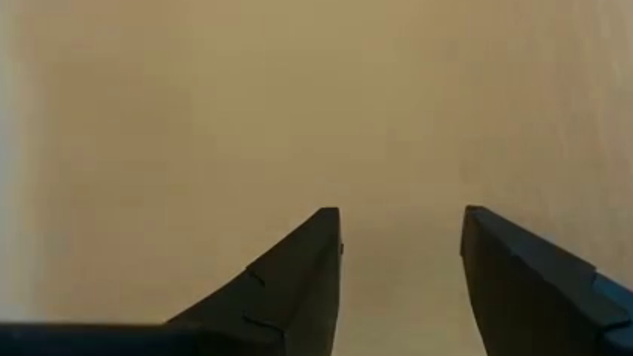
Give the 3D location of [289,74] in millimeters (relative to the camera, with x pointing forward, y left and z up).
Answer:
(134, 7, 28)

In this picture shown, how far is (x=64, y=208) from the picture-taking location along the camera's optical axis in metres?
0.14

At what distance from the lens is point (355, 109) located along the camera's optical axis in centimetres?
13.1

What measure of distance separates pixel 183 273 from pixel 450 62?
9.2cm

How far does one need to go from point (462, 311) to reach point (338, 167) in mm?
49

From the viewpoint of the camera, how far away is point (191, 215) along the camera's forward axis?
0.14 m

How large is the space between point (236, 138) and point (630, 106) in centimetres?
10.3

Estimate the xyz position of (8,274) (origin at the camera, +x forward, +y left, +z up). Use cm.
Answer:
(14.6, 8.8, -2.8)

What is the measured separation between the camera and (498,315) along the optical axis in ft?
0.27

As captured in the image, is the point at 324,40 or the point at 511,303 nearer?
the point at 511,303

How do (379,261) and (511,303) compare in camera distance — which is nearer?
(511,303)

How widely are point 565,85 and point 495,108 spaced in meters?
0.02

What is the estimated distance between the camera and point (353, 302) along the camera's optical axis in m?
0.13

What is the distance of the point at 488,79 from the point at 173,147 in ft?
0.29

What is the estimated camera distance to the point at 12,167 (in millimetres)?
146

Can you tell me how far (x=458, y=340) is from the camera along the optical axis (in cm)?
12.6

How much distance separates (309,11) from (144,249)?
80 millimetres

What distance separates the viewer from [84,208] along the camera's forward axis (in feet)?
0.47

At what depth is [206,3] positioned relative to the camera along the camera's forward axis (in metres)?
0.14

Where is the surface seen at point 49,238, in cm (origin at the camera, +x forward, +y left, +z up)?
(14.4, 7.6, -1.7)

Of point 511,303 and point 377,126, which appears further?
point 377,126
